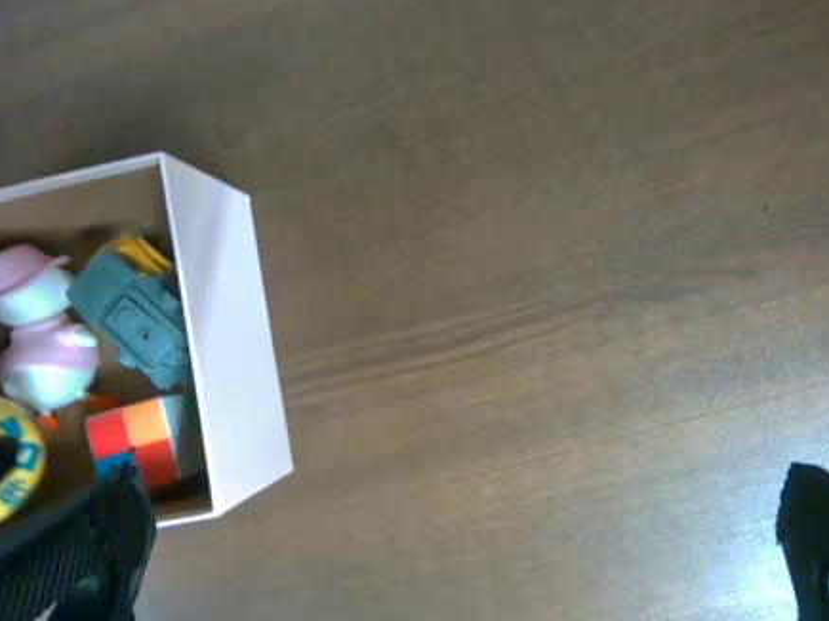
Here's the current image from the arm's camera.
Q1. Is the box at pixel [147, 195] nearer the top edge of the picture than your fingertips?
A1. Yes.

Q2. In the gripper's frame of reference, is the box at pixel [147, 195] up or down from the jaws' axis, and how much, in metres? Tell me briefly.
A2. It's 0.038 m down.

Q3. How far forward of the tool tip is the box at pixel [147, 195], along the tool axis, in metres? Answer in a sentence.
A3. Only counting the approach direction, the box is forward of the fingertip plane by 0.282 m.

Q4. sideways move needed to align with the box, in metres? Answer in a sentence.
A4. In the left-right direction, the box is displaced from the claw by 0.183 m to the left.

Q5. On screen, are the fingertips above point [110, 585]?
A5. Yes.

